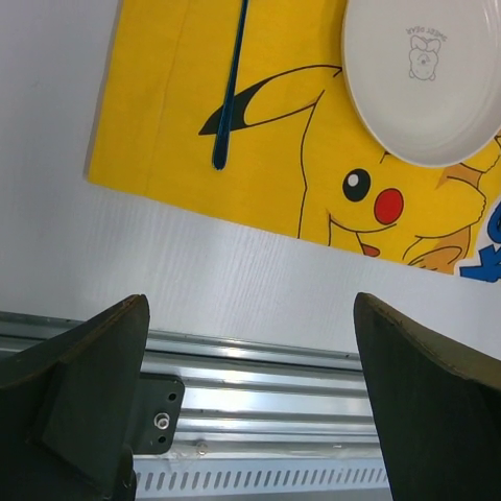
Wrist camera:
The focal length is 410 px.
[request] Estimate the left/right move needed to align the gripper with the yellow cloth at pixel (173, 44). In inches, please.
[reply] 2.2 in to the left
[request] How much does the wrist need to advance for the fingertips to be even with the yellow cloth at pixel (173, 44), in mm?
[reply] 218 mm
